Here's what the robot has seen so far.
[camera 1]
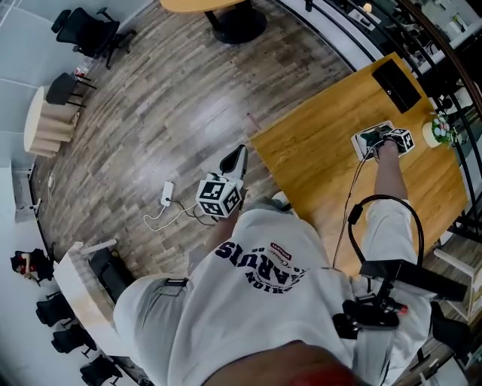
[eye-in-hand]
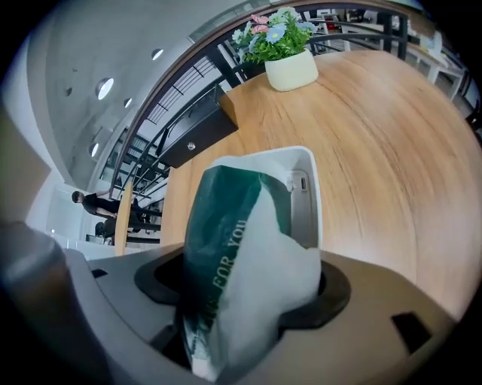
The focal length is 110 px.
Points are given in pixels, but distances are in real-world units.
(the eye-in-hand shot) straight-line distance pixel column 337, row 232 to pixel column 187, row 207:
29.7 cm
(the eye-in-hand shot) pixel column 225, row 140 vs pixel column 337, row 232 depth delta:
15.7 cm
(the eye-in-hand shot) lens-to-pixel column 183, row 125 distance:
26.7 cm
